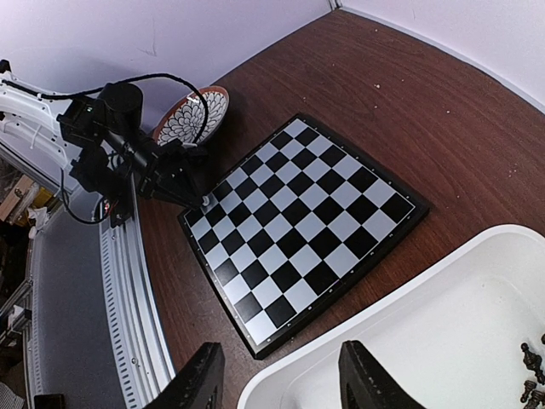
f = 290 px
### How far is the point at (63,297) from me, looking through this camera?
Depth: 537 mm.

### How do the point at (448,233) and the point at (379,377) compare, which is closer to the camera?
Looks like the point at (379,377).

### Which is closer: the point at (294,232), the point at (97,286)?
That would be the point at (294,232).

### how far is the point at (294,232) from the point at (97,286) in real life
roughly 435 mm

### Which lies at a shorter distance from the camera: the point at (88,306) or the point at (339,227)?
It's the point at (339,227).

### Calculate the distance from the point at (379,377) to the point at (88,306).
Estimated: 616 mm.

